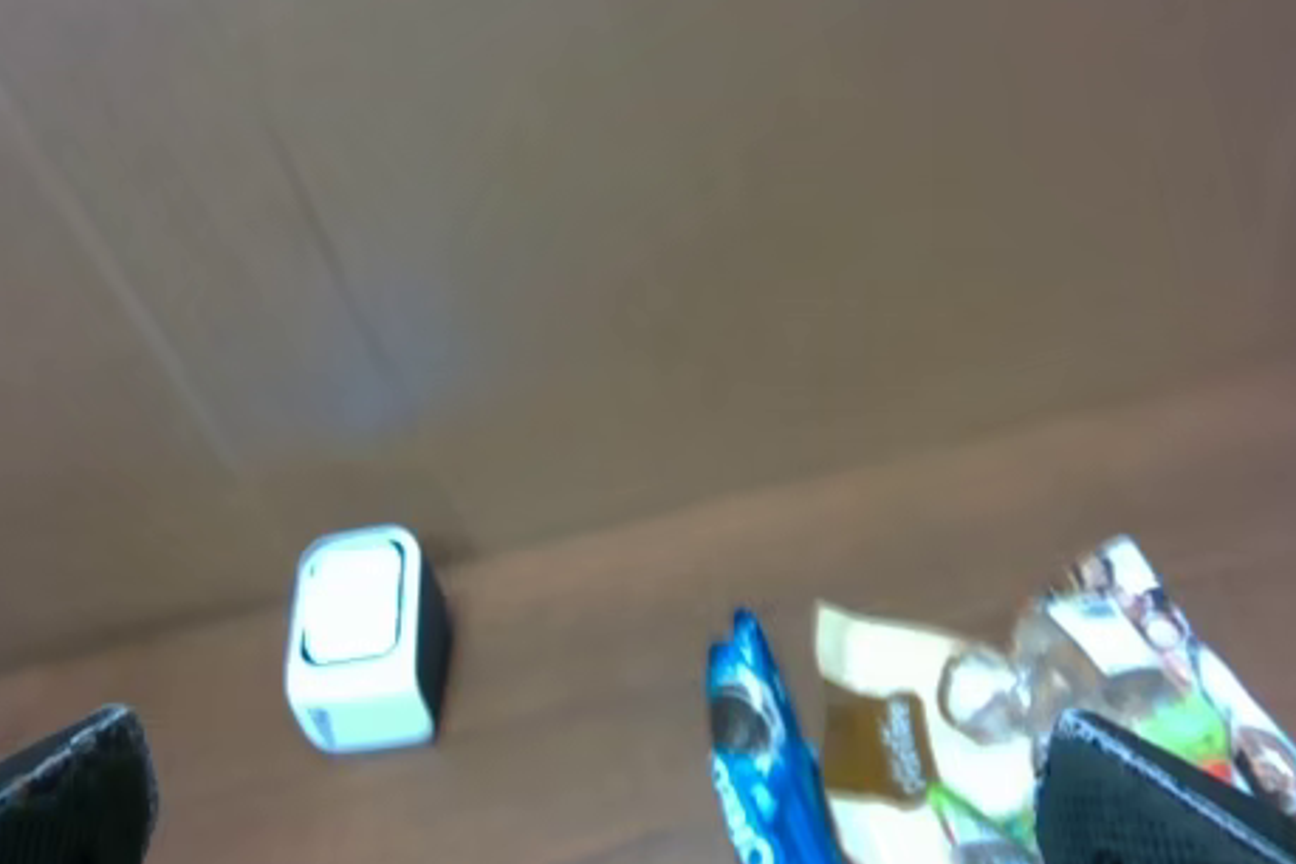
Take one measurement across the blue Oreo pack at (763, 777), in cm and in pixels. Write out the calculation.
Real span: about 5.4 cm
Edge pixels: (718, 791), (813, 763)
Span in pixels = sqrt((813 - 718)^2 + (791 - 763)^2) = 99 px
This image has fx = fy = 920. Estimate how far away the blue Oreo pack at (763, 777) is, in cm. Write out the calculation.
Depth = focal length * real span / span in pixels = 920 * 5.4 / 99 = 50.2 cm
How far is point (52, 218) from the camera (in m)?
0.567
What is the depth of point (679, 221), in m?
0.585
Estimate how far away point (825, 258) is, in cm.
60.4
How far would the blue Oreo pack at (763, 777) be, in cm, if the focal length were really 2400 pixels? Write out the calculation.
Depth = focal length * real span / span in pixels = 2400 * 5.4 / 99 = 130.9 cm
